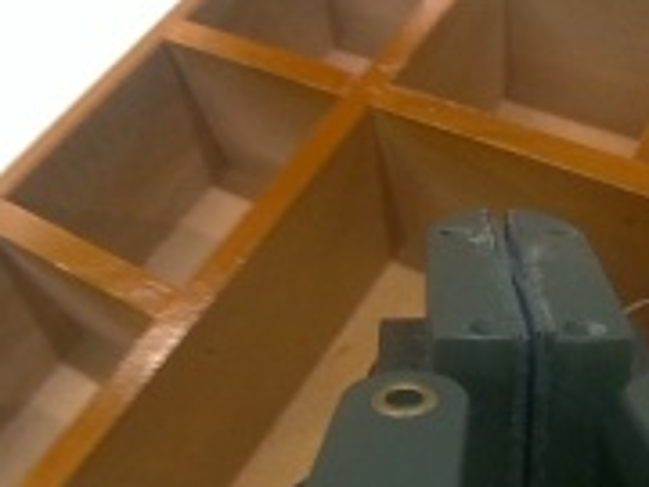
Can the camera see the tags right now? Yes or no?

No

Which one is farther, camera-wise: the spot at pixel (557, 272) or the spot at pixel (109, 52)?

The spot at pixel (109, 52)

